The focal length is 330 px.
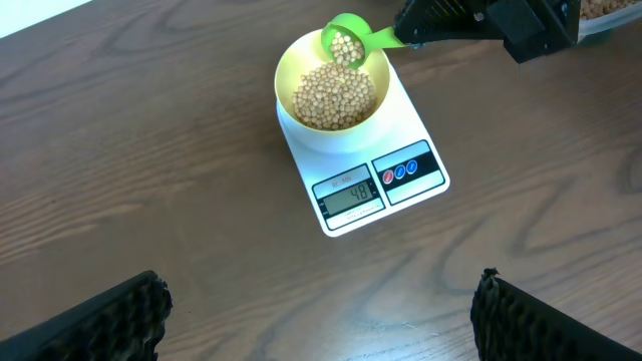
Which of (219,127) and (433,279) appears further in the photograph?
(219,127)

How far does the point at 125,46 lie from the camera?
0.466 meters

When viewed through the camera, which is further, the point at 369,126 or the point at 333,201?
the point at 333,201

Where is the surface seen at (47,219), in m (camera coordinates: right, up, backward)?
(-0.347, -0.048, -0.406)

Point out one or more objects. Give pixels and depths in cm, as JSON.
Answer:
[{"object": "green scoop", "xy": [346, 43], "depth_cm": 26.9}, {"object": "pale yellow bowl", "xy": [336, 92], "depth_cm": 36.4}, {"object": "white scale", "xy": [401, 174], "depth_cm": 36.2}]

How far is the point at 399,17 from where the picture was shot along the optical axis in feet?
0.753

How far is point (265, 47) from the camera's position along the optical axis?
1.456 feet

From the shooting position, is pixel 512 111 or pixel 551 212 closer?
pixel 551 212

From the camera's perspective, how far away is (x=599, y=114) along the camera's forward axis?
1.245 feet

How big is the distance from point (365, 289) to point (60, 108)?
1.556 feet

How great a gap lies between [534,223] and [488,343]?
31.6 centimetres

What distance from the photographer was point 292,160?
398 mm

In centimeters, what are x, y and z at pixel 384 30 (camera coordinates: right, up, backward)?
(4.6, 11.4, -24.5)

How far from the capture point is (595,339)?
6.3 centimetres

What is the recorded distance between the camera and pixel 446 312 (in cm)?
33.9

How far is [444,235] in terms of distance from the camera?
1.180 ft

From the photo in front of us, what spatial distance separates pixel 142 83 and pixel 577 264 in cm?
57.3

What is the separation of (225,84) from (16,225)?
0.317 meters
